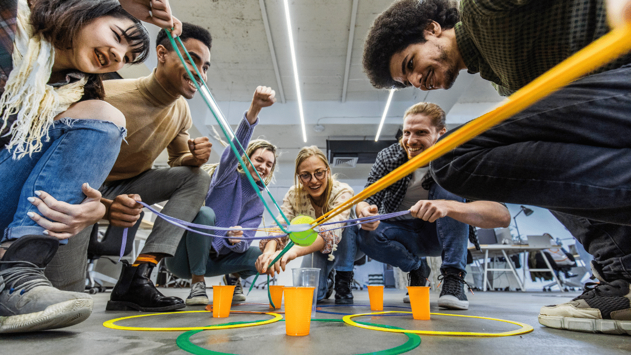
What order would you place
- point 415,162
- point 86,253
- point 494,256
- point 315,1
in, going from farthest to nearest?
point 494,256 → point 315,1 → point 86,253 → point 415,162

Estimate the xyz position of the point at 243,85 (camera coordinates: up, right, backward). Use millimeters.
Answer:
(1549, -1217, -5488)

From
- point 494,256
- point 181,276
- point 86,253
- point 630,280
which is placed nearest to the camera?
point 630,280

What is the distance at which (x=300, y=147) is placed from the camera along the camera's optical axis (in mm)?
7500

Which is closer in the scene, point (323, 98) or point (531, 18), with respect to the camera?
point (531, 18)

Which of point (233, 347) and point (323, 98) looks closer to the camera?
point (233, 347)

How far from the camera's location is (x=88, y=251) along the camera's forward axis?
8.54 ft

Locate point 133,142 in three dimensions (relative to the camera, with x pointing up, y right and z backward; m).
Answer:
(0.16, -0.83, -1.48)

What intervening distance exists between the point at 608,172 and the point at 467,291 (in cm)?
515

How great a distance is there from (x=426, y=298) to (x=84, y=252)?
1339 millimetres

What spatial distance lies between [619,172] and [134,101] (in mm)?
1707

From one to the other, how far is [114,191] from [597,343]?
69.0 inches

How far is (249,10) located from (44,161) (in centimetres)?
365

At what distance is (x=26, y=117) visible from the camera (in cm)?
80

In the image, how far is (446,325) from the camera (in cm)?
98

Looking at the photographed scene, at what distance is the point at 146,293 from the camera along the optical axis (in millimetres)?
1259

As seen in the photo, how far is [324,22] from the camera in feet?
13.5

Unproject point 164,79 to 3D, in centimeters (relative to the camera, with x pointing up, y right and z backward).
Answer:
(46, -71, -154)

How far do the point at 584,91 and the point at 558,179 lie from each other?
19 centimetres

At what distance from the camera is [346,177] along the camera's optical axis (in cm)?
912

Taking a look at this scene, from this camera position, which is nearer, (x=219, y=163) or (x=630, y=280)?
(x=630, y=280)

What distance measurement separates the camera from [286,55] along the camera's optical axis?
184 inches

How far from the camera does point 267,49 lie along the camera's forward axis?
15.0 feet
